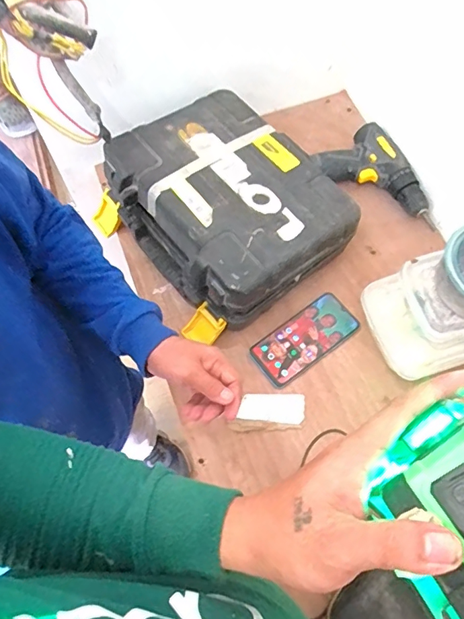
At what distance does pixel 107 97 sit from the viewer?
744 mm

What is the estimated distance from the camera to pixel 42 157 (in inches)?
66.33

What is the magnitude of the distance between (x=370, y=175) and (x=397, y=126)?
21.5 cm

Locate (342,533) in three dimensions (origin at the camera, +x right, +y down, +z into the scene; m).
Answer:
(0.058, 0.117, 0.244)

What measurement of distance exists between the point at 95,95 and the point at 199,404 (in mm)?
503

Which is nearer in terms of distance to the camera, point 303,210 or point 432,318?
point 432,318

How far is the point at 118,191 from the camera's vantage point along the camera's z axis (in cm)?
67.6

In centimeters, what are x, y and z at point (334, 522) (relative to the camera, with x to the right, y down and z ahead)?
(5.5, 11.5, 25.3)

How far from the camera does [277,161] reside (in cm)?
69.5

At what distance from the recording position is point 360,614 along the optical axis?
0.52 meters

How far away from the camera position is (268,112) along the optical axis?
0.86 meters

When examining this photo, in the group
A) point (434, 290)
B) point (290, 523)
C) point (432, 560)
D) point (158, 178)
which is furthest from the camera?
point (158, 178)

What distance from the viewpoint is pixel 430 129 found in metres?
0.92

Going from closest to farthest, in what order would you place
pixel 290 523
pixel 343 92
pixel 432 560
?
pixel 432 560
pixel 290 523
pixel 343 92

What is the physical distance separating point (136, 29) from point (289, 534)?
719 mm

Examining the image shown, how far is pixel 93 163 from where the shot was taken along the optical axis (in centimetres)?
83.8

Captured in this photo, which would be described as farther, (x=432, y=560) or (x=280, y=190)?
(x=280, y=190)

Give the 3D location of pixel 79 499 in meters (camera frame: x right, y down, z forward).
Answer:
(-0.101, 0.126, 0.311)

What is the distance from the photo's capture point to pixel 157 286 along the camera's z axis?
737mm

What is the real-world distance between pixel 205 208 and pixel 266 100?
31.7cm

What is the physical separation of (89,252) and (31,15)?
0.806ft

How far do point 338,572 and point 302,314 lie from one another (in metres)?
0.49

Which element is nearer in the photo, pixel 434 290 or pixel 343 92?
pixel 434 290
